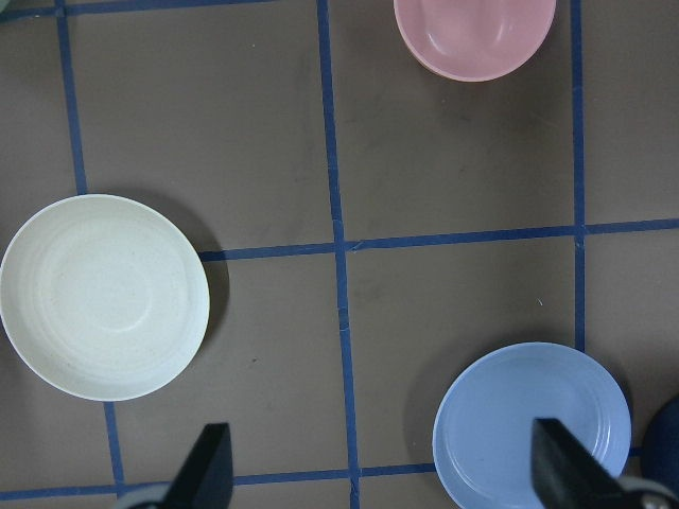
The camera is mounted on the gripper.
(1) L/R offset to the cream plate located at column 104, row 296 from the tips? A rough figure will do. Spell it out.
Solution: Left twenty-five centimetres
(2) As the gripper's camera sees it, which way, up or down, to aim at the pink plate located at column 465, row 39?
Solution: Up
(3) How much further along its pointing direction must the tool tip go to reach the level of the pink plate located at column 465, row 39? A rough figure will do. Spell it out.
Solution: Thirty-two centimetres
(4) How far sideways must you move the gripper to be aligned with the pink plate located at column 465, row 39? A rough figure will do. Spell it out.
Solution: Right ten centimetres
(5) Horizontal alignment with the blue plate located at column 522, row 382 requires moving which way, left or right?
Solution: Right
